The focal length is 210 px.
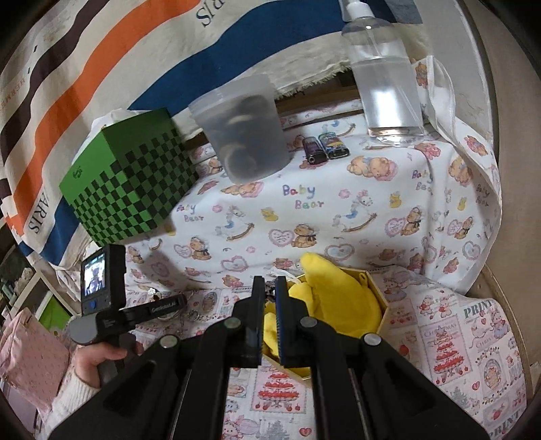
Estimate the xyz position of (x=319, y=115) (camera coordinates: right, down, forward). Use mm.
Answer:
(68, -153, 245)

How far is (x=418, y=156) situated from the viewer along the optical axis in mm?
152

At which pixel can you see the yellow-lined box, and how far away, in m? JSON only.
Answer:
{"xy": [338, 298], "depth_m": 0.192}

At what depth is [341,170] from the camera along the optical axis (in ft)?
0.579

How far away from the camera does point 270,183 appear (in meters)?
0.198

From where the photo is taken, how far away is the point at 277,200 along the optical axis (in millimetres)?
199

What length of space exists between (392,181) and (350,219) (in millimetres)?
57

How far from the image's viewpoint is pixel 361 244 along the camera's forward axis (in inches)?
8.50

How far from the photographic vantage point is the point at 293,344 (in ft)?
0.229

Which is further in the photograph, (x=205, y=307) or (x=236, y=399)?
(x=205, y=307)

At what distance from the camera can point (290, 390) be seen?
6.00 inches

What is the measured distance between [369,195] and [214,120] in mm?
167

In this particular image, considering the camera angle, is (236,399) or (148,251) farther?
(148,251)

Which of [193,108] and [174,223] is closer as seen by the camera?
[193,108]

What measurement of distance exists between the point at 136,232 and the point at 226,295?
15.4 centimetres

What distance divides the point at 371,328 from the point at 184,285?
0.927 ft

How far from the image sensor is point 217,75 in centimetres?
21.8

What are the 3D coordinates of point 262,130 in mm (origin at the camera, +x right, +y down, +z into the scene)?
(-6, -98, 190)
